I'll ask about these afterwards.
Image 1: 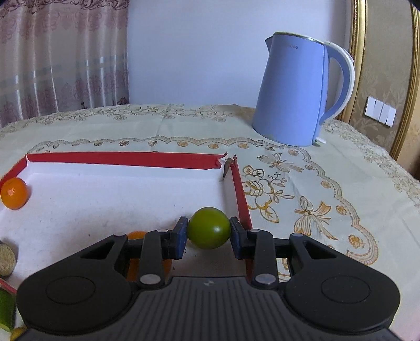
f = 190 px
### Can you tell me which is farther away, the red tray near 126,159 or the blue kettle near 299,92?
The blue kettle.

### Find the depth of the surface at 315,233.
183 mm.

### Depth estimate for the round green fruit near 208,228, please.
123 mm.

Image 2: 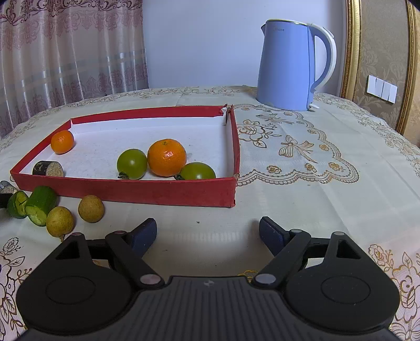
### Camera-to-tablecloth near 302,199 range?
184 mm.

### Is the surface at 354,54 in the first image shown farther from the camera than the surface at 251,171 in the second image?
Yep.

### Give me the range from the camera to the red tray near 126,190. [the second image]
167 mm.

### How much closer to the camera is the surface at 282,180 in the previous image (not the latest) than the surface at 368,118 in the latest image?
173 mm.

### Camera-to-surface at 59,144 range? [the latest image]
248 mm.

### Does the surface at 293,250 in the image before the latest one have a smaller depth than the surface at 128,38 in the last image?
Yep.

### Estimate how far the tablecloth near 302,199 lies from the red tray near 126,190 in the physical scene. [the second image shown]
171 mm.

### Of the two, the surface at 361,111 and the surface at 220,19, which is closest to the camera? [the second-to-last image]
The surface at 361,111.

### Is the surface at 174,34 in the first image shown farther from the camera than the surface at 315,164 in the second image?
Yep.

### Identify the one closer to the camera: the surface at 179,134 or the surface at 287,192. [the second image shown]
The surface at 287,192.

